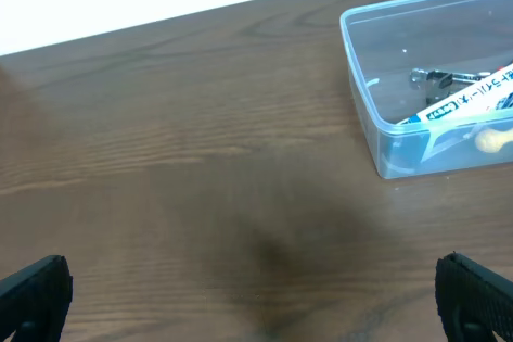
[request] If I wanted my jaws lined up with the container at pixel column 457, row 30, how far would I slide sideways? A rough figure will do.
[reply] Right by 24 cm.
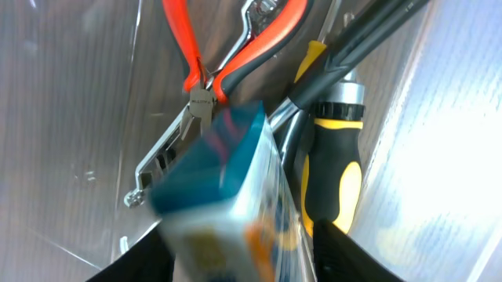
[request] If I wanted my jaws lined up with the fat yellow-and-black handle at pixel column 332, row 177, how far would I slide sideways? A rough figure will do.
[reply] Right by 4 cm.
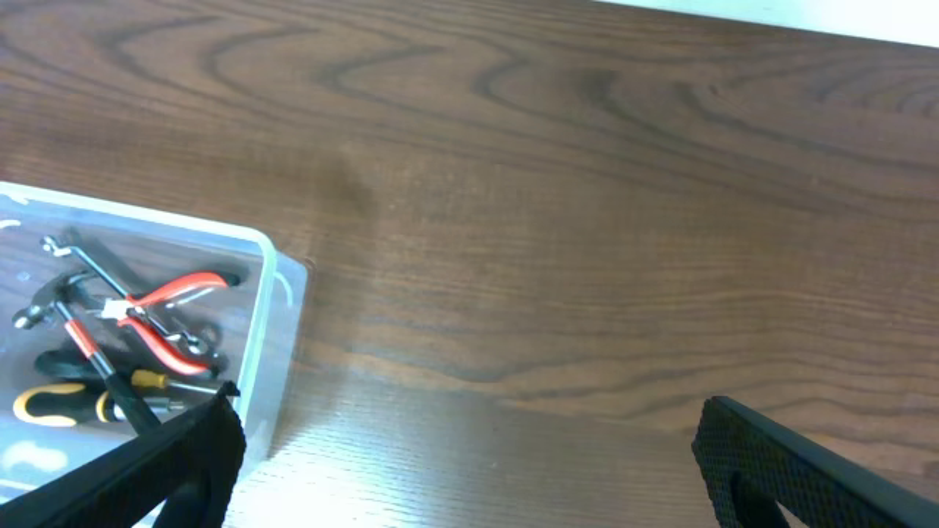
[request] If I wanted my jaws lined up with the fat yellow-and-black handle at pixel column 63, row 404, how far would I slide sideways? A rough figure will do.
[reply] Left by 30 cm.
